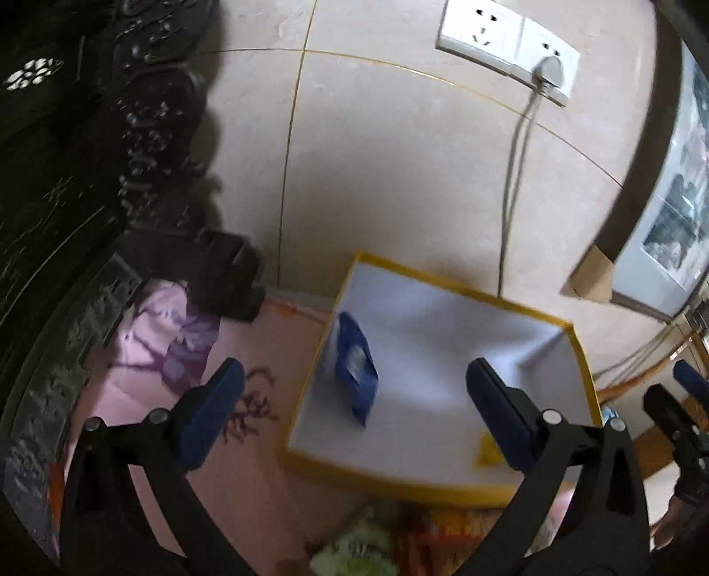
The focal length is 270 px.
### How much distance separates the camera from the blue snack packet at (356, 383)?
I'd estimate 0.235 meters.

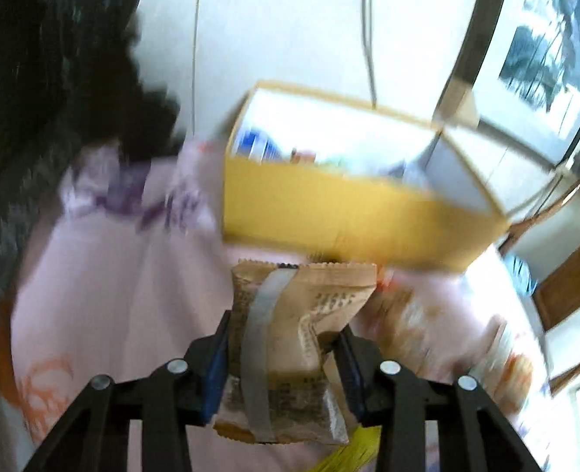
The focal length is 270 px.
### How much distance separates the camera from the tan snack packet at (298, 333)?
I'd estimate 0.084 meters.

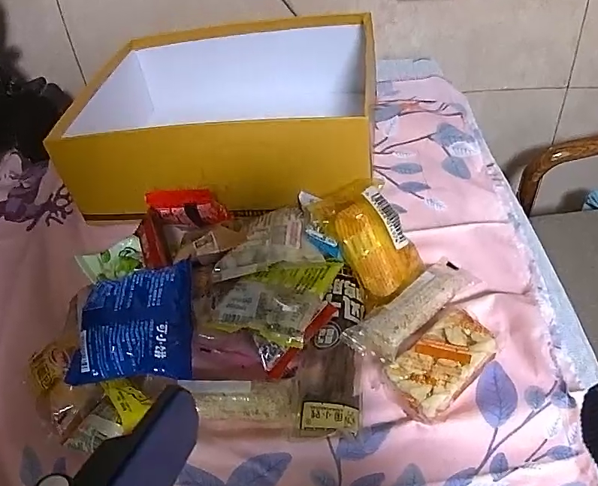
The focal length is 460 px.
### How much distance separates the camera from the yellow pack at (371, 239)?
I'd estimate 0.343 meters.

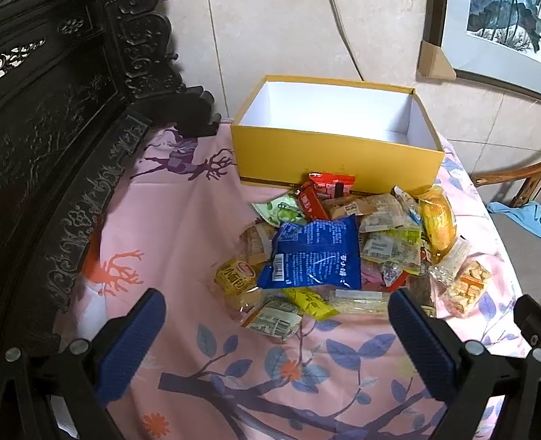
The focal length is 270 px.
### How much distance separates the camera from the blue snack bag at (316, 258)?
I'd estimate 0.291 meters.

